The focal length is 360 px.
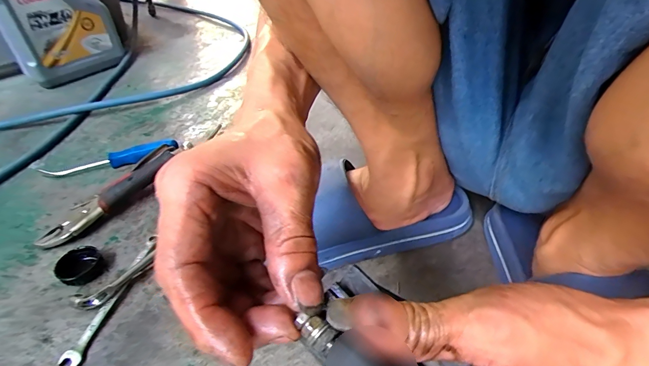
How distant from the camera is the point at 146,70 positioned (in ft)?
2.82

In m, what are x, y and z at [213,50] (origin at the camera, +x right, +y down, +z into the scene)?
(-0.288, -0.344, 0.943)

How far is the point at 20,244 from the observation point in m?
0.45

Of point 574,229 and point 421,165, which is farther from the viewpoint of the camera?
point 421,165

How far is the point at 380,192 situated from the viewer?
0.36 m

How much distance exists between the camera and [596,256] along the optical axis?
0.26 meters

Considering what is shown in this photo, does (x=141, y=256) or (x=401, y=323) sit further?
(x=141, y=256)

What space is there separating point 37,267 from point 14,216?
0.11 meters

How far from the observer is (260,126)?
0.19 m

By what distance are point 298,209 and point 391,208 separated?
0.22 meters

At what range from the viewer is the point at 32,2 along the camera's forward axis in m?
0.67

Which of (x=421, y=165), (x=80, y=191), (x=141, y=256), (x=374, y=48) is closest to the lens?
(x=374, y=48)

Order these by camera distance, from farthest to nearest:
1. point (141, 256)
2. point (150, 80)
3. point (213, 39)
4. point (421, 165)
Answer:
point (213, 39)
point (150, 80)
point (141, 256)
point (421, 165)

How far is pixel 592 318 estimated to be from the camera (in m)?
0.14

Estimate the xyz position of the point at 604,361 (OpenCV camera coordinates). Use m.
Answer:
(0.100, 0.063, 0.130)

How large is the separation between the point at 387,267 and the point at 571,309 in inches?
10.33

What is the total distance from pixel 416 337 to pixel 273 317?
0.194 feet

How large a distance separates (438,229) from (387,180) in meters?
0.11

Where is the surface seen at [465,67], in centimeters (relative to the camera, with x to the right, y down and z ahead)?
(9.0, -7.4, 23.3)

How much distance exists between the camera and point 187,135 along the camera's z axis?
0.62 metres

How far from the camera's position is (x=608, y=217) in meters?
0.23

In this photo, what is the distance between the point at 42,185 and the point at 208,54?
1.718 feet

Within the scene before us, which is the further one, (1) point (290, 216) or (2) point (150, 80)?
(2) point (150, 80)
